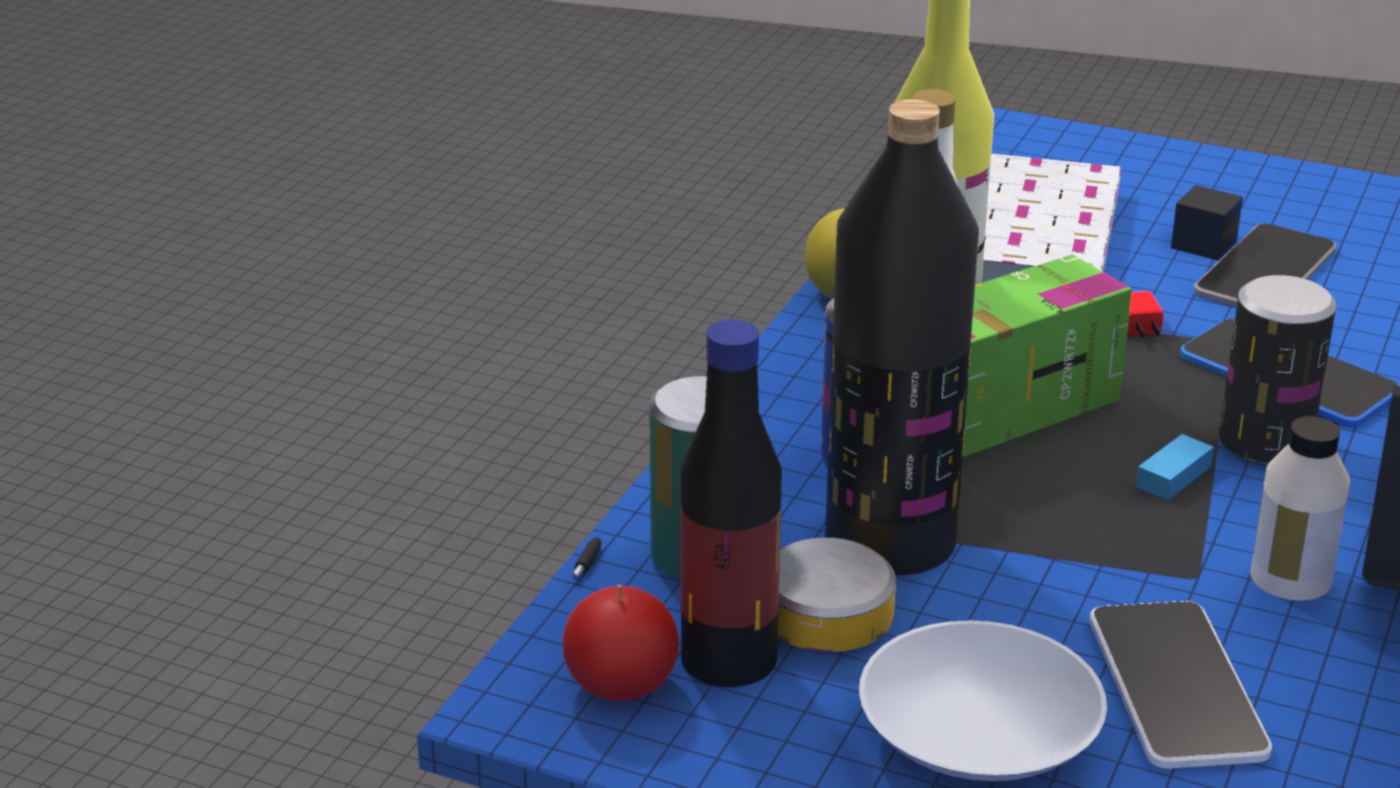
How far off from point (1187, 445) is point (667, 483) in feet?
1.291

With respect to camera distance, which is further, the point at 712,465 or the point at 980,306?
the point at 980,306

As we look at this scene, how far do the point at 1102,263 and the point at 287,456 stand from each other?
1.297 m

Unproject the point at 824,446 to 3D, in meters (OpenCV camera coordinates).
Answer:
(0.087, 0.037, 1.577)

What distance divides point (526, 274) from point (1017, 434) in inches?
65.32

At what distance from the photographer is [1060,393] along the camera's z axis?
162.2 cm

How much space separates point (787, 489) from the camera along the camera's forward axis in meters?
1.559

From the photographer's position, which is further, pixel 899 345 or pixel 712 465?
pixel 899 345

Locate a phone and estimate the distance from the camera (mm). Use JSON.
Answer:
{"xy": [1264, 259], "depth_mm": 1842}

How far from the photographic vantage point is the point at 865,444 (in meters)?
1.425

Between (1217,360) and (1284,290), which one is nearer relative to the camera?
(1284,290)

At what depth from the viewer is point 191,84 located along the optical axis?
3782 mm

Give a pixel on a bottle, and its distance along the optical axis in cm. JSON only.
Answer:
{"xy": [1301, 513], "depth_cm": 141.5}

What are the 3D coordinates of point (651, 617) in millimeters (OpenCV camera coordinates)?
(-29, 132, 1331)

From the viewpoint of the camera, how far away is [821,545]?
4.718 ft

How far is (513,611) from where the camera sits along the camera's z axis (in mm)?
2498

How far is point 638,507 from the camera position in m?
1.539

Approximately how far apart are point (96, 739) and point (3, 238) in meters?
1.208

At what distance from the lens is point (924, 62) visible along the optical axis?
1.624m
